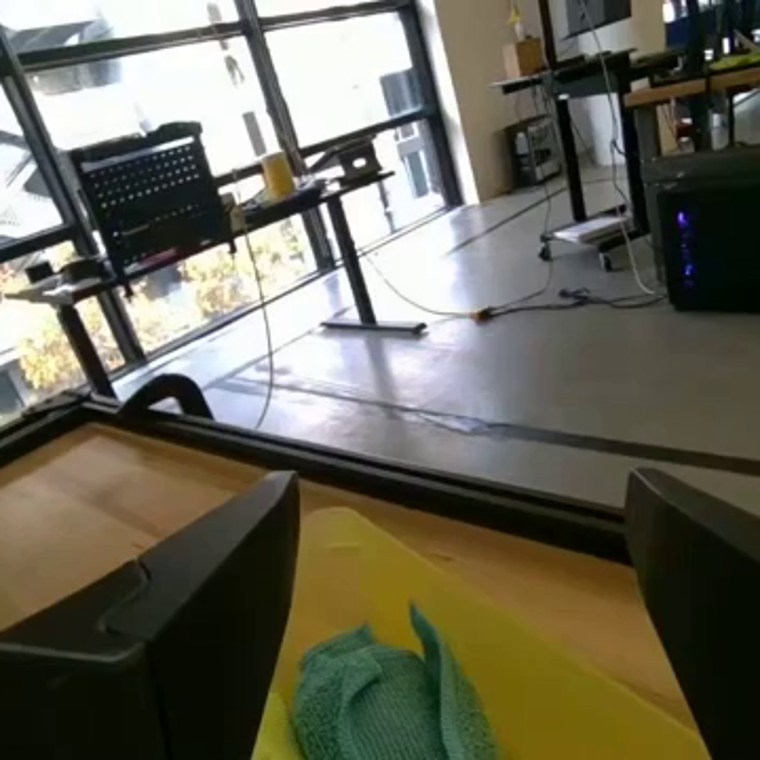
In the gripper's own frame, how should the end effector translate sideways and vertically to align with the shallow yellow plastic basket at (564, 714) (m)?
0.048 to the right, 0.139 down
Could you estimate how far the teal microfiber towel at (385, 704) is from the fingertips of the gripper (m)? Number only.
0.166
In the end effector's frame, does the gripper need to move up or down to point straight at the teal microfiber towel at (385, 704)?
down
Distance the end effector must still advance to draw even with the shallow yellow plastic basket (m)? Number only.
0.089
